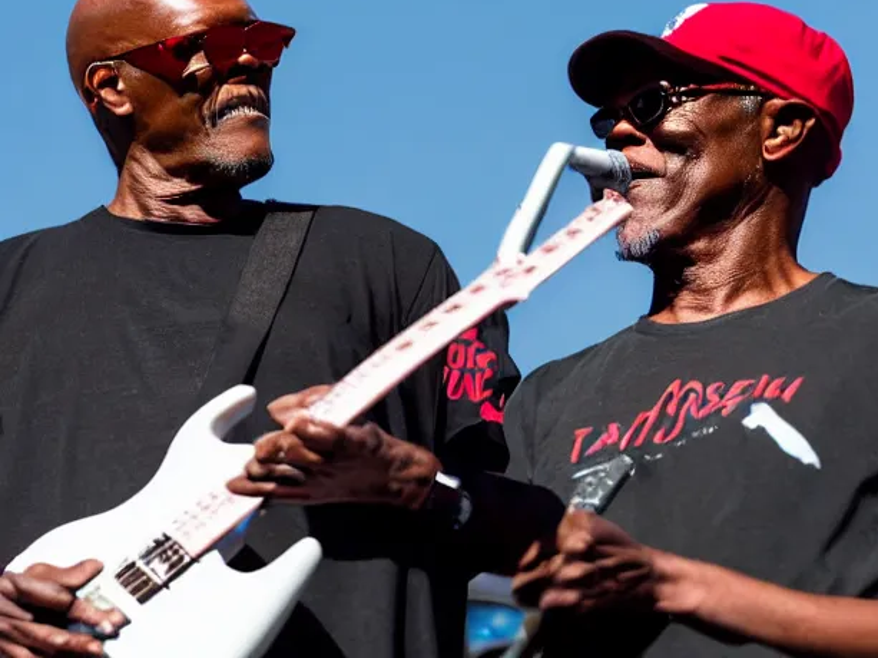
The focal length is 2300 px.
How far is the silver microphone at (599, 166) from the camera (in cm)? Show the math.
Opposite edges: (568, 161), (631, 174)
True size parallel to the image plane ≈ 14.7 cm
Size in the image = √((631 − 568)² + (174 − 161)²) = 64 px
Distance = focal length × true size / size in the image = 2300 × 14.7 / 64 = 528.3 cm
